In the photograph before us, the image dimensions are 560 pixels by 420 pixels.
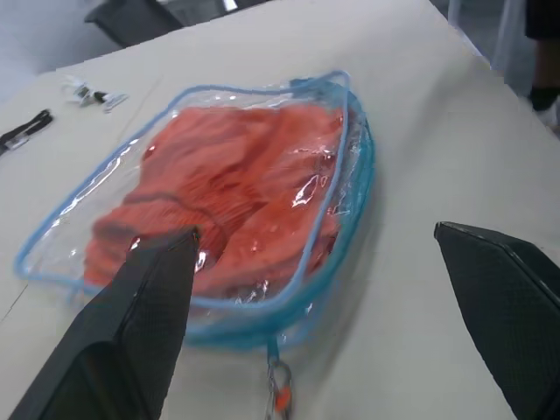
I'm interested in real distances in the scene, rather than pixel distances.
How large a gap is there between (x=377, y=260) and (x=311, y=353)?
65mm

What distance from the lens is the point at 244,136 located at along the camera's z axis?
0.259m

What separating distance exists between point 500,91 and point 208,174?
0.856 ft

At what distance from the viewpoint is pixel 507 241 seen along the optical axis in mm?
76

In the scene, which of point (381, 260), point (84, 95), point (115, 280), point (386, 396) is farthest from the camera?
point (84, 95)

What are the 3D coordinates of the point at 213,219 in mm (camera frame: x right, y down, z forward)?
(-40, 5, 209)

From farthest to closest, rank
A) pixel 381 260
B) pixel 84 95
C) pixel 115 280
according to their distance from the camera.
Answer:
pixel 84 95
pixel 381 260
pixel 115 280

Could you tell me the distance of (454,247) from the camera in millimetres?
93

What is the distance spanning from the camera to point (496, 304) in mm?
74

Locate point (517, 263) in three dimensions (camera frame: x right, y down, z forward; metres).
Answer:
(0.048, 0.011, 0.069)

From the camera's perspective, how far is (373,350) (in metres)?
0.166

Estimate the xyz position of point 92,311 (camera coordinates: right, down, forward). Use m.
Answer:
(-0.034, 0.018, 0.062)

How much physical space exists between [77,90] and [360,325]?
75.8 centimetres

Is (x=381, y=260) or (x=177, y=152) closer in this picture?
(x=381, y=260)

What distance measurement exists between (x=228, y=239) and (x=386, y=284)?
0.298ft

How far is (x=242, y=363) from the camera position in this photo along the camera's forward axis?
17.5cm

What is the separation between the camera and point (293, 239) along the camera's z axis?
18.8cm

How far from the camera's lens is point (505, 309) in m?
0.072

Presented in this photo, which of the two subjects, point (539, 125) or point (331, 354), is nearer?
point (331, 354)

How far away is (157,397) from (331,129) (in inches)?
8.67

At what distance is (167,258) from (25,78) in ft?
3.241

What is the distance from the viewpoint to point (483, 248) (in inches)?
3.14

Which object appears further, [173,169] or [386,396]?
[173,169]
